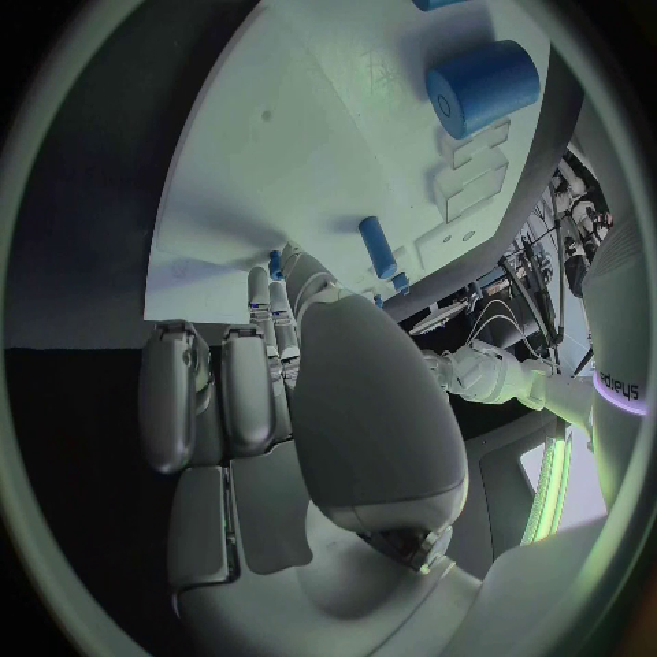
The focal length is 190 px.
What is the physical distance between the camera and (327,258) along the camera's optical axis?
17.4cm

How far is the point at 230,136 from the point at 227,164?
13 mm

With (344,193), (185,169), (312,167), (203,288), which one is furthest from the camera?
(203,288)

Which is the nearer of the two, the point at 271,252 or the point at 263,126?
the point at 263,126

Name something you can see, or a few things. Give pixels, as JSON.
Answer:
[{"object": "cylinder", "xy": [481, 85]}]

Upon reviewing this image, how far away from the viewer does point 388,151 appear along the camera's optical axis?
90 mm

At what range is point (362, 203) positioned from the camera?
12.5 cm

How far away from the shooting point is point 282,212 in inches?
4.36

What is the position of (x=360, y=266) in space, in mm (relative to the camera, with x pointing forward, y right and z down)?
(212, 45, -59)

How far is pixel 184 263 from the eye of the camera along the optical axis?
10.9 centimetres

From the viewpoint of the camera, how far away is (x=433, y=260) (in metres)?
0.253

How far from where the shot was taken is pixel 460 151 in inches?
3.17

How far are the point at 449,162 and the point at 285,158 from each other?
11.2 cm

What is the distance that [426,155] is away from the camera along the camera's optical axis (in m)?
0.095

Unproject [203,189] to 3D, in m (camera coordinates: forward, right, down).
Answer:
(0.074, -0.063, -0.058)

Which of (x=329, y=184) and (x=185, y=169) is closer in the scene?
(x=185, y=169)

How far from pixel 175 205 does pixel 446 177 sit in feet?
0.599

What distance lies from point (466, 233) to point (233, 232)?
0.907 feet
